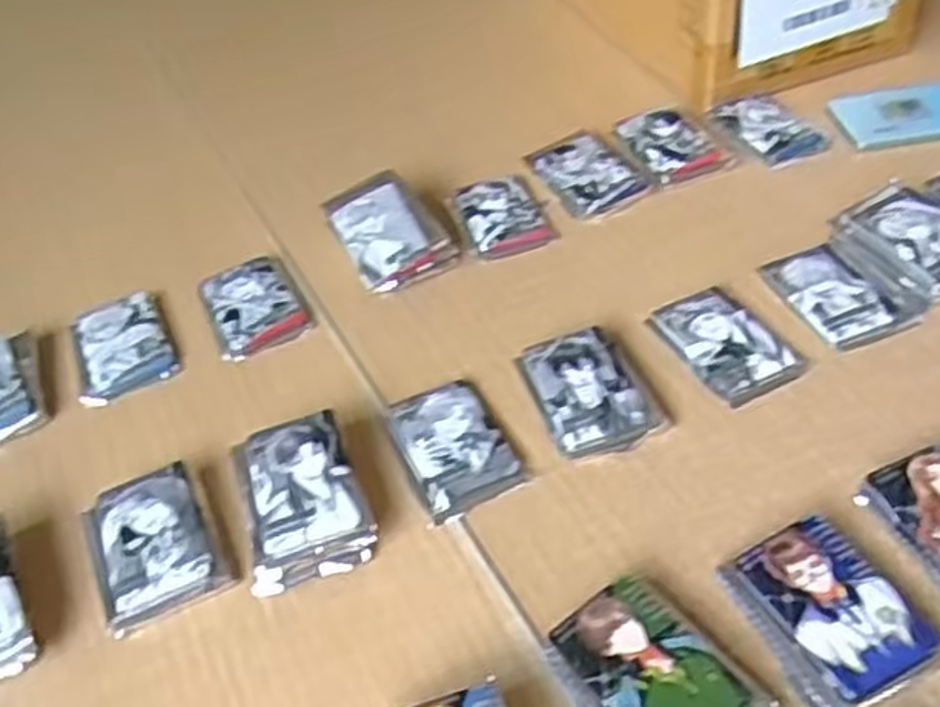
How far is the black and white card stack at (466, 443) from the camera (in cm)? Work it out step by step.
Edge pixels: (425, 391), (482, 502)
True size ≈ 7.3 cm
Size in the image = √((482 − 425)² + (502 − 391)²) = 125 px
Focal length ≈ 990 px
Depth = focal length × true size ÷ size in the image = 990 × 7.3 ÷ 125 = 57.8 cm
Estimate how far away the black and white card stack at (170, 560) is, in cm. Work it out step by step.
Edge pixels: (93, 574), (214, 517)
True size ≈ 7.2 cm
Size in the image = √((214 − 93)² + (574 − 517)²) = 134 px
Depth = focal length × true size ÷ size in the image = 990 × 7.2 ÷ 134 = 53.2 cm
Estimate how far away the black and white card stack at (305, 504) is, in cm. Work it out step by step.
Edge pixels: (271, 427), (321, 578)
True size ≈ 8.8 cm
Size in the image = √((321 − 271)² + (578 − 427)²) = 159 px
Depth = focal length × true size ÷ size in the image = 990 × 8.8 ÷ 159 = 54.8 cm
